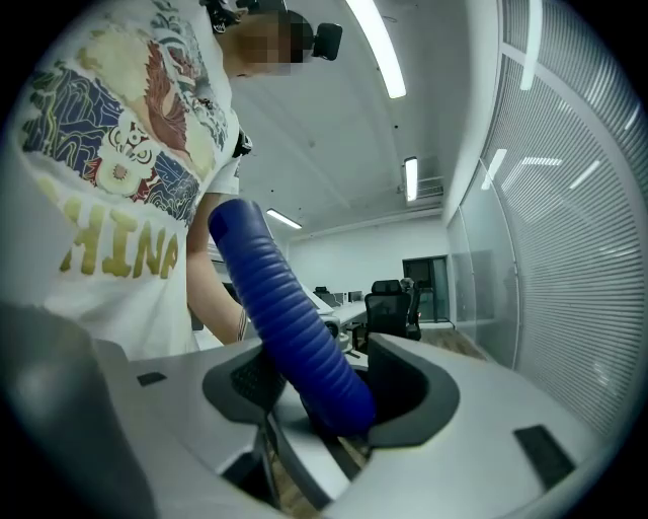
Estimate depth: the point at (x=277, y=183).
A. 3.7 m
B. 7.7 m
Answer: A.
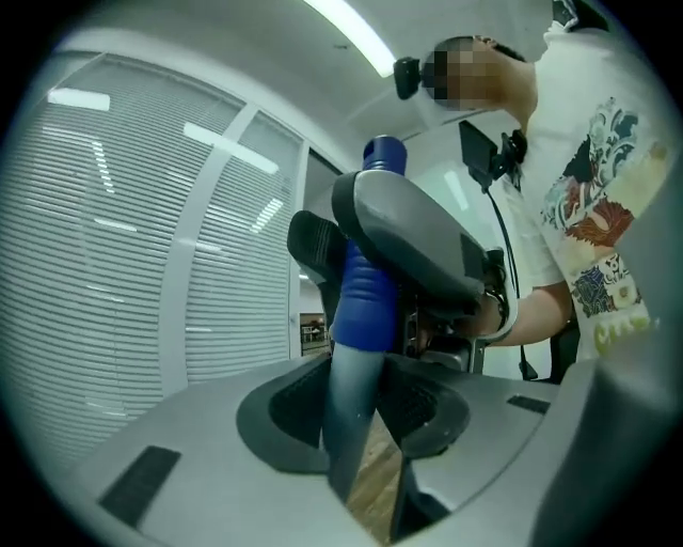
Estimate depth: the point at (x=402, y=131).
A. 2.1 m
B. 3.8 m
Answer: A.
